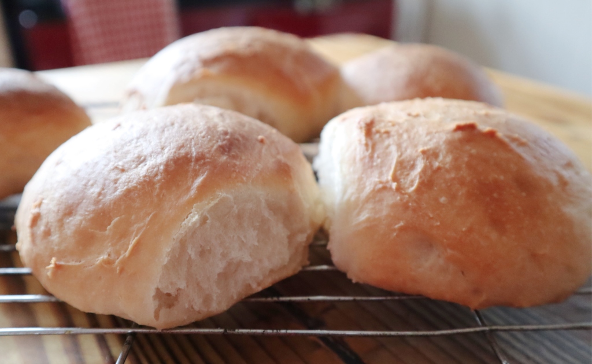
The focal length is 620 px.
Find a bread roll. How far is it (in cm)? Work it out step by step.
Pixel: (169, 213)
Edge pixels: (18, 235), (316, 192)
Size in the image = √((316 − 18)² + (235 − 192)²) = 301 px
True size ≈ 9.5 cm
Depth = focal length × true size ÷ size in the image = 620 × 9.5 ÷ 301 = 19.6 cm
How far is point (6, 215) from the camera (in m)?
0.25
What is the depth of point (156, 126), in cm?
20.5
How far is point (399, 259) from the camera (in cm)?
19.9
